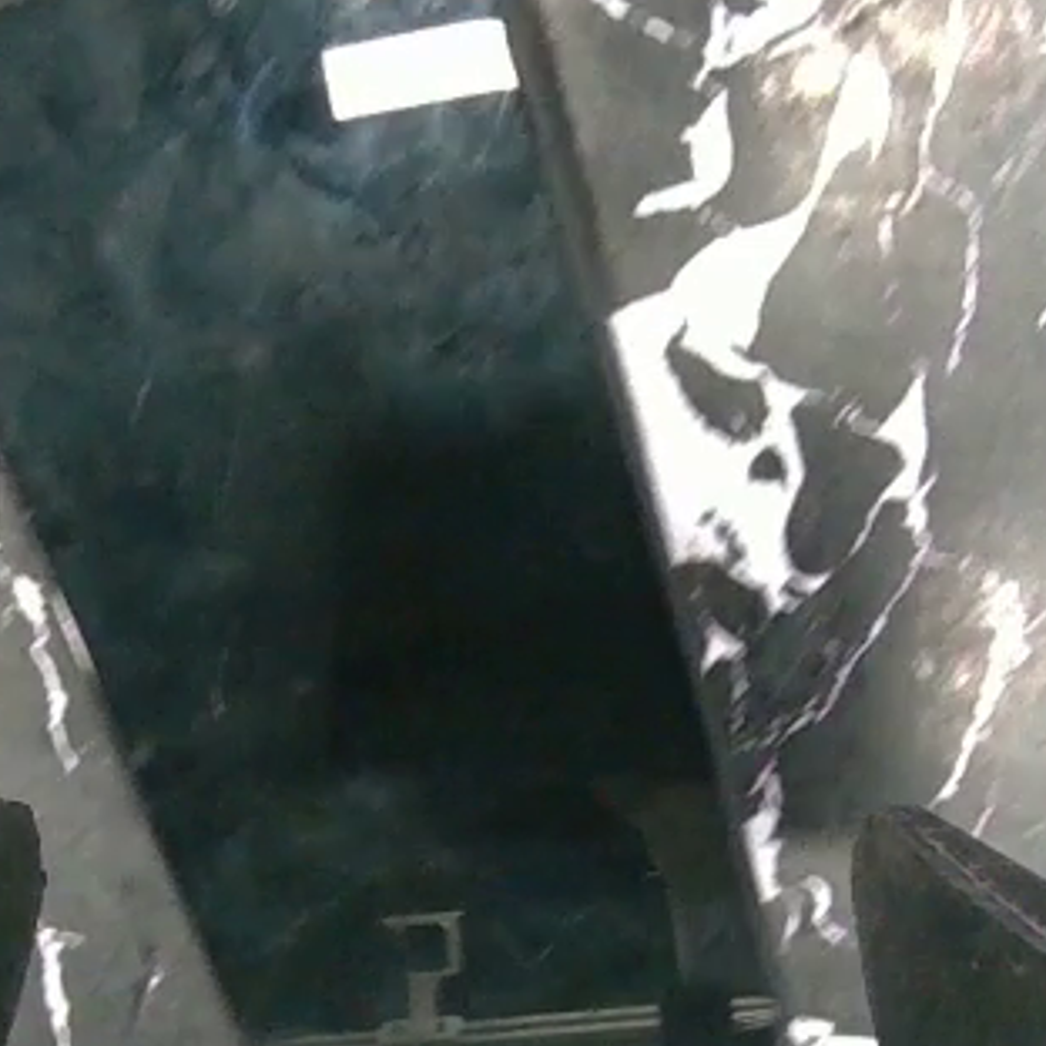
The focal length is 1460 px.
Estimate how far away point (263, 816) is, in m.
0.18
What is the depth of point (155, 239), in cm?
15.5
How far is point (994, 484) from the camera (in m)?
0.16
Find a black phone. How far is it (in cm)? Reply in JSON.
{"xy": [233, 169], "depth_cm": 15.3}
